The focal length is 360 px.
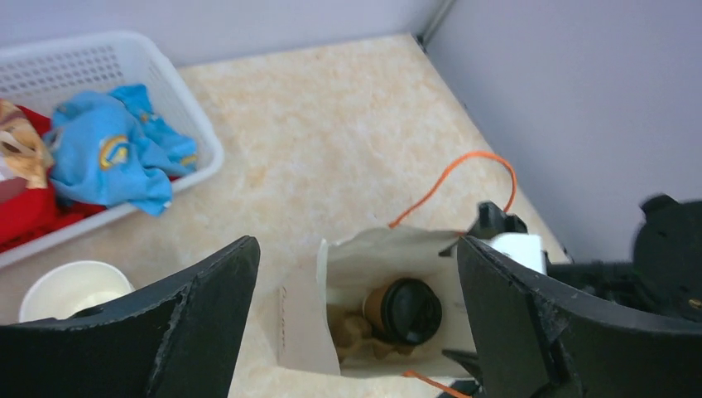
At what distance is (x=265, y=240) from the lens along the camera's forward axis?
567mm

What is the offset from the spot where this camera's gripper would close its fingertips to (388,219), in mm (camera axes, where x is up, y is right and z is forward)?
(-18, 59, 516)

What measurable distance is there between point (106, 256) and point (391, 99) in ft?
1.998

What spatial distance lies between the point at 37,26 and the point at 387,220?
586 mm

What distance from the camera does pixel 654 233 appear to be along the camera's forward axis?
0.172 meters

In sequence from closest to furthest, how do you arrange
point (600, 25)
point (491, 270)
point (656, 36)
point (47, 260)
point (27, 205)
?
point (491, 270) → point (27, 205) → point (47, 260) → point (656, 36) → point (600, 25)

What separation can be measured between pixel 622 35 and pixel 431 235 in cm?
56.9

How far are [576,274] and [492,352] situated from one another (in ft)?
0.554

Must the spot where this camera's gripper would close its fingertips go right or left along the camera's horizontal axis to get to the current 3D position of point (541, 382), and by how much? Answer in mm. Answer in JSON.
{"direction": "right", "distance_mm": 42}

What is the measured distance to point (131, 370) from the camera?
6.7cm

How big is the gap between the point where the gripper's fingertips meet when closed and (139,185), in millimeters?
346

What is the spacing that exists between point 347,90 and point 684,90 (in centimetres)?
59.6

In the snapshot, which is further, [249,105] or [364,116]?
[364,116]

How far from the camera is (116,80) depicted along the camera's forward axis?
54.9cm

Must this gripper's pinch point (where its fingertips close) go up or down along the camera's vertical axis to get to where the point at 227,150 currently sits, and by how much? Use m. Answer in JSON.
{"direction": "up", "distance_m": 0.102}

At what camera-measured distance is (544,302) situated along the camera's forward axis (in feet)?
0.270

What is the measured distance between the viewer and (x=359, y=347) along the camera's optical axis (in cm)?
49.9

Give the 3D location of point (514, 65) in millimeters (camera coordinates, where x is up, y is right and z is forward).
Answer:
(303, 359, 810)

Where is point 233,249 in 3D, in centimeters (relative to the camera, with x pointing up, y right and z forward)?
(-1.8, -4.3, 12.5)

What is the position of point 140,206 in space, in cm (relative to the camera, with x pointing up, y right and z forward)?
(-0.9, -25.4, 41.6)

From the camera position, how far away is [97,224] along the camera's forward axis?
1.321 feet

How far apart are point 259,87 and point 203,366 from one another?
66.3cm

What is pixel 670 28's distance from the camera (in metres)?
0.581

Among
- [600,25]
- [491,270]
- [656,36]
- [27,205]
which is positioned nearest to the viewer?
[491,270]

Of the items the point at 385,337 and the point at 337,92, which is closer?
the point at 385,337

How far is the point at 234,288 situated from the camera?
0.120 m

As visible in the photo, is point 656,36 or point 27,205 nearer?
point 27,205
